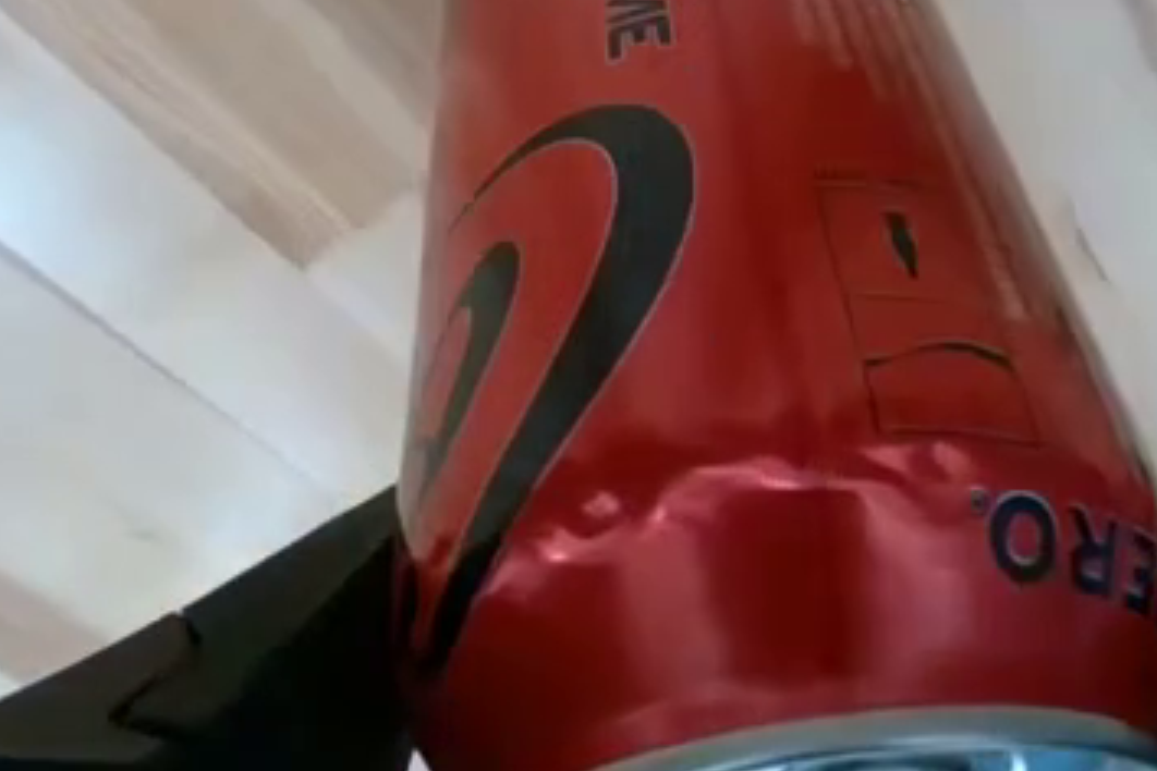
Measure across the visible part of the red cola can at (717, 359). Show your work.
Physical size ≈ 5.8 cm
Endpoints: (416, 359), (1093, 359)
Apparent size = 1093 - 416 = 677 px
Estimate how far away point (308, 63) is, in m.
0.18
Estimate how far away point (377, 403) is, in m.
0.23
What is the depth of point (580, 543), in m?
0.07
